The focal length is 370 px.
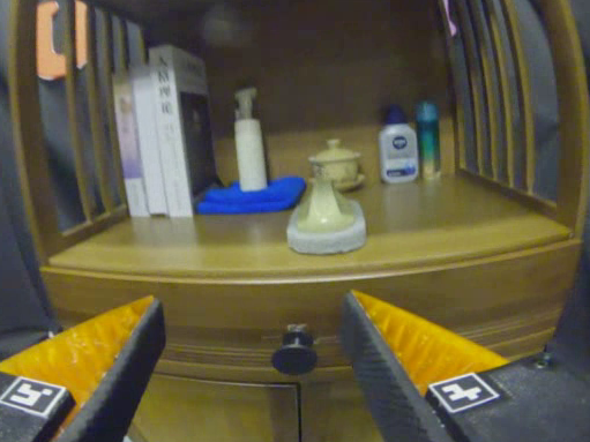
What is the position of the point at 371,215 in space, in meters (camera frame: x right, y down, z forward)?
(0.093, -0.006, 0.447)

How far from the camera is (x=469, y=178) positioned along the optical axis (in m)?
0.555

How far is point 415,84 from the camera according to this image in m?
0.569

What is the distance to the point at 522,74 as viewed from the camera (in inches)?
12.68

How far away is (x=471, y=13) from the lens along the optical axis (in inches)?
15.43

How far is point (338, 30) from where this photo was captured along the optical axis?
1.796 feet

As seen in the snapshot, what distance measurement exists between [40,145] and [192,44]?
384 millimetres

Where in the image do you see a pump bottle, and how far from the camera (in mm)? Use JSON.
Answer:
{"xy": [249, 141], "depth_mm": 575}

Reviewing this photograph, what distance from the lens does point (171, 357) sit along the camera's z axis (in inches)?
13.64

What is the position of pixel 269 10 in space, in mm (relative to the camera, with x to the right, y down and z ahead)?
(-36, -410, 542)

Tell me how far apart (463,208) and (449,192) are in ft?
0.297

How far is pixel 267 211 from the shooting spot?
498 millimetres

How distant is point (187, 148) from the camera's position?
492 millimetres

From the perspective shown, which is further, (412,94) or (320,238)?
(412,94)

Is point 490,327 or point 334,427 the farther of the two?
point 334,427

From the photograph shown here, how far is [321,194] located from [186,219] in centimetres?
20.4

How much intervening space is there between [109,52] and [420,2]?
0.533 meters

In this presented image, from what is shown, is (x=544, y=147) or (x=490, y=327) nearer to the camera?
(x=490, y=327)
